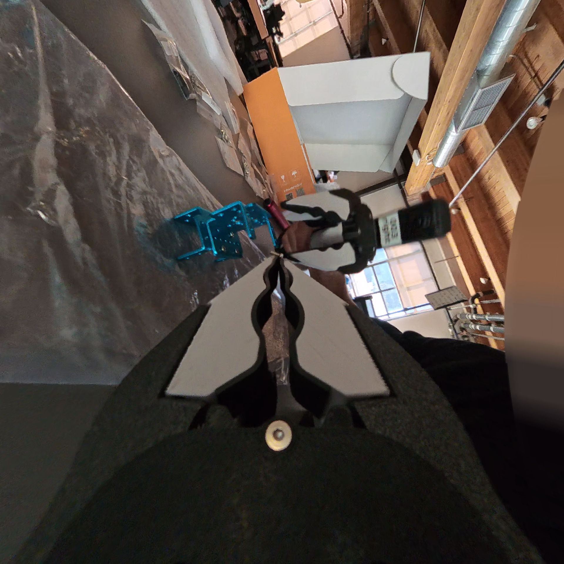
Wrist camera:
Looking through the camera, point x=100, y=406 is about 4 inches away.
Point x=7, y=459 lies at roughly 3 inches from the camera.
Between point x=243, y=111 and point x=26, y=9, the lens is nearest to point x=26, y=9.
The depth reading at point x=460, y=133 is 131 inches.
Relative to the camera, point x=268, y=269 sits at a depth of 5 inches.
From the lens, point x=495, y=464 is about 8 inches away.
